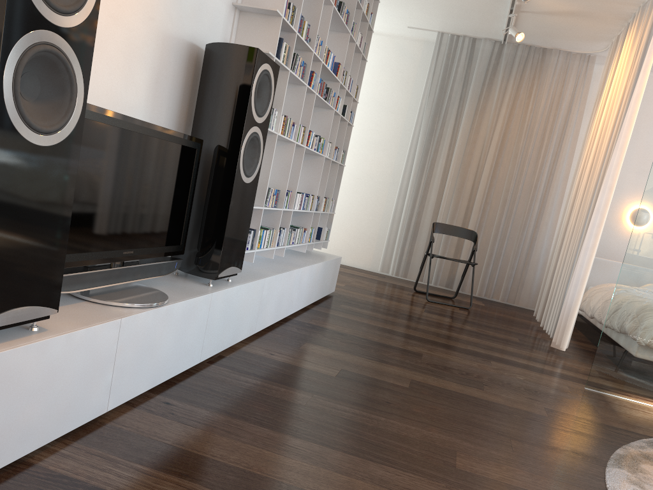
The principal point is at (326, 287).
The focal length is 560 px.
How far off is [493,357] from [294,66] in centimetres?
220

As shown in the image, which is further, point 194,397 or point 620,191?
point 620,191

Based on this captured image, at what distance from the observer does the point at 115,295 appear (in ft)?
6.27

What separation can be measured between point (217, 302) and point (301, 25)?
62.4 inches

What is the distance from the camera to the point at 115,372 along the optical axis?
1.75m

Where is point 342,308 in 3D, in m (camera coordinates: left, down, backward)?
(-0.12, 0.16, -4.30)

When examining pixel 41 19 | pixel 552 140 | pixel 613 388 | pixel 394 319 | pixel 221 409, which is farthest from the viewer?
pixel 552 140

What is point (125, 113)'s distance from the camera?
6.79ft

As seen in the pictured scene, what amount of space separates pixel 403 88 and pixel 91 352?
5.88 m

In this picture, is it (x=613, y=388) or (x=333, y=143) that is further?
(x=333, y=143)

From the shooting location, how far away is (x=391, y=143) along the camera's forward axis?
677cm

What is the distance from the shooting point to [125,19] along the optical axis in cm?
194

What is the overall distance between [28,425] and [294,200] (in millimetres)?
2385

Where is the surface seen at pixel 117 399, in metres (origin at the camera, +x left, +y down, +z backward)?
(0.67, 0.36, -1.80)

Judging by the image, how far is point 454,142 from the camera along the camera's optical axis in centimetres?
628

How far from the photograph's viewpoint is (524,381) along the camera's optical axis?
3289 mm

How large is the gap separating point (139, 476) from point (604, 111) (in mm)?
4754

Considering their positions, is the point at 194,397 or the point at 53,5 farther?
the point at 194,397

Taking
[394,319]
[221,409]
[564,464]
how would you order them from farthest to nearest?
[394,319] > [564,464] > [221,409]

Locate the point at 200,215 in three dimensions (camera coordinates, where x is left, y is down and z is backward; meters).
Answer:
(0.53, -0.31, -2.39)

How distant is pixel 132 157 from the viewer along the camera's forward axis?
1.85 m

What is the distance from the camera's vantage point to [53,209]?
136 cm

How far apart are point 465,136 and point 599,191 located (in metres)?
2.27
